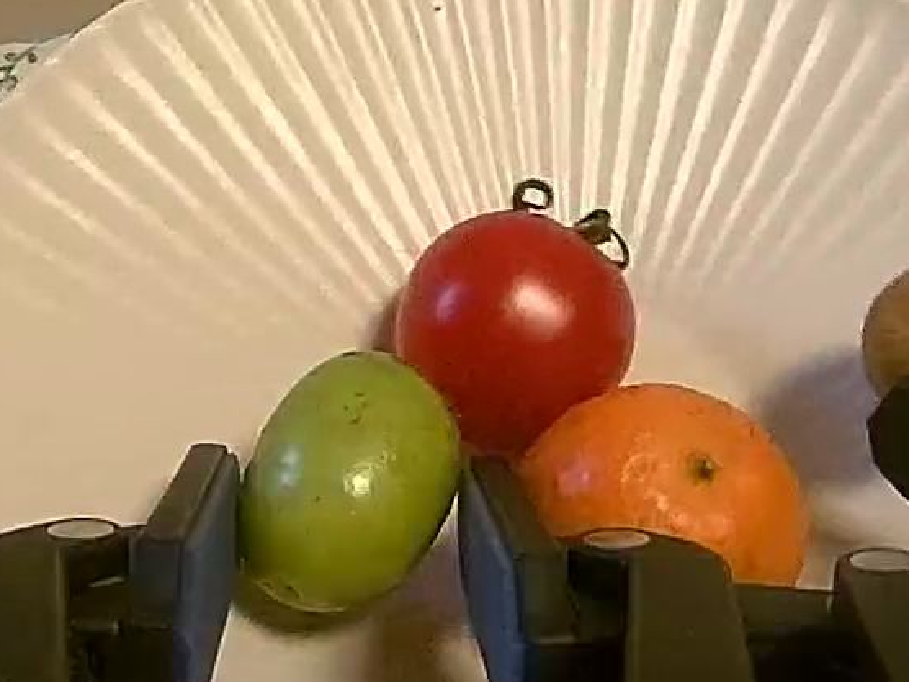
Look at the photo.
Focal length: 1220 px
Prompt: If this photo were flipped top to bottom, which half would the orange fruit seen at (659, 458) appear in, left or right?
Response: Right.

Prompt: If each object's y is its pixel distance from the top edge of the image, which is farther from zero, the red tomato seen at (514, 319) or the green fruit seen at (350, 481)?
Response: The green fruit.

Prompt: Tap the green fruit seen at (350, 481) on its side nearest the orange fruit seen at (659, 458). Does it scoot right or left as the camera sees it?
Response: Left.

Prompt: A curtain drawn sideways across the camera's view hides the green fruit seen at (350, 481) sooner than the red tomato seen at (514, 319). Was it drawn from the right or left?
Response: Left.

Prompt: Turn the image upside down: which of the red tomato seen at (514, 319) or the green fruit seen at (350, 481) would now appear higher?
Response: The green fruit.

